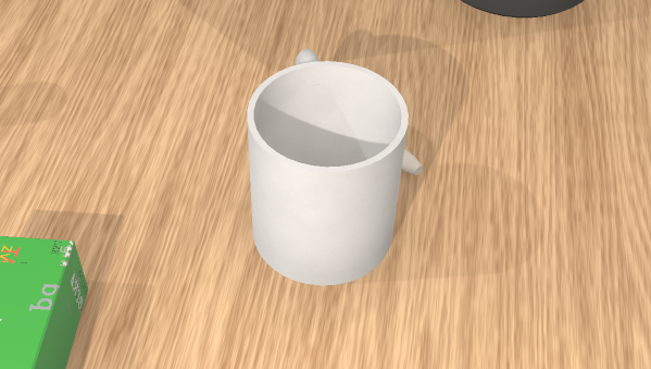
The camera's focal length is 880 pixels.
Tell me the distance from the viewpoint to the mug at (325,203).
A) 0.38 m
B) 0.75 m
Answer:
A
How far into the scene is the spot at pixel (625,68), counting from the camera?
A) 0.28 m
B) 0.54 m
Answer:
B
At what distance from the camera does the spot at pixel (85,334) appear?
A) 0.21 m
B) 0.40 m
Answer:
B
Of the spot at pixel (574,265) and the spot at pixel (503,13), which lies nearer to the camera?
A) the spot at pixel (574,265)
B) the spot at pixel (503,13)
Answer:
A
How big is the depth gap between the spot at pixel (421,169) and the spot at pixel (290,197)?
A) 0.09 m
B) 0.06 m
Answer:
A
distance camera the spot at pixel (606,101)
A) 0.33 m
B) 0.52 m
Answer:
B
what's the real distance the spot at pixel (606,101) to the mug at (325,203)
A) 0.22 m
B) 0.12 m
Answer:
A
